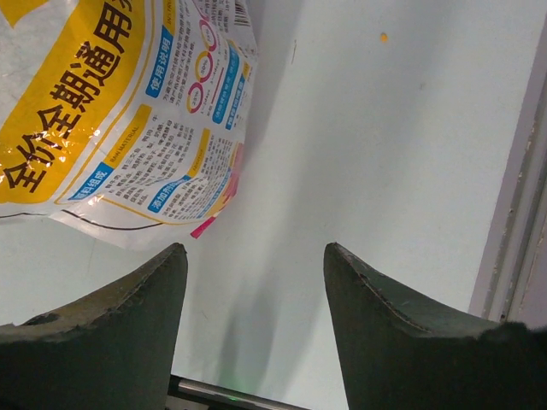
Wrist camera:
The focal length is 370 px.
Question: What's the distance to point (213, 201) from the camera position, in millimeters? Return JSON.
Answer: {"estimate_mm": 303}

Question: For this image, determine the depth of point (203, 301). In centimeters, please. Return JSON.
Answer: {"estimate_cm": 42.0}

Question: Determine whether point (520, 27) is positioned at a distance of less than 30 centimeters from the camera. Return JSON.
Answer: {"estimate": false}

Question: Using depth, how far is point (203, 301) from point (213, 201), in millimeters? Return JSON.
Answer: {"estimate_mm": 167}

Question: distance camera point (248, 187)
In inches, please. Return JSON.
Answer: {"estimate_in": 16.1}

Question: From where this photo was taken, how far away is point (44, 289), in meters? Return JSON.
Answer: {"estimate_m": 0.424}

